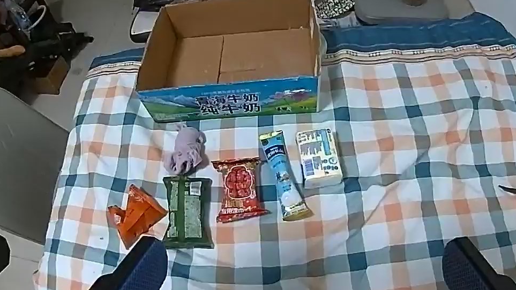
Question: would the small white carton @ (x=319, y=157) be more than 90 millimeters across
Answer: no

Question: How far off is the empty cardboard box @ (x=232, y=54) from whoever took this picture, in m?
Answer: 0.694 meters

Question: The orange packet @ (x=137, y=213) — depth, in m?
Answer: 0.483 meters

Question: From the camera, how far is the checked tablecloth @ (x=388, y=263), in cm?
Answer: 49.2 centimeters

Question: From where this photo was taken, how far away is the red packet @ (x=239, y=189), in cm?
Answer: 52.7 centimeters

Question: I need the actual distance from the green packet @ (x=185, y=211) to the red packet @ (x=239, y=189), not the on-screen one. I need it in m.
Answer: 0.095 meters

